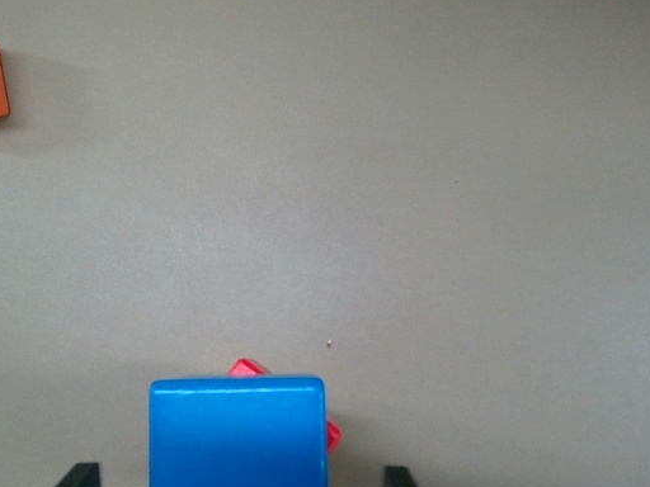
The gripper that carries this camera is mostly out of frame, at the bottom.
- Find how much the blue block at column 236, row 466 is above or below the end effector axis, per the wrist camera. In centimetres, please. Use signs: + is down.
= -2.0
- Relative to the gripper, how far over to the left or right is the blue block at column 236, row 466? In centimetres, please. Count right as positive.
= -0.1
